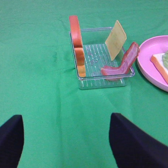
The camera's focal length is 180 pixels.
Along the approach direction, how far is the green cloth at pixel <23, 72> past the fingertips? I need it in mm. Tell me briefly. The green cloth at pixel <23, 72> is 358 mm ahead.
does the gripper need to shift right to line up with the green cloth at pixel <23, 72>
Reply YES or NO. NO
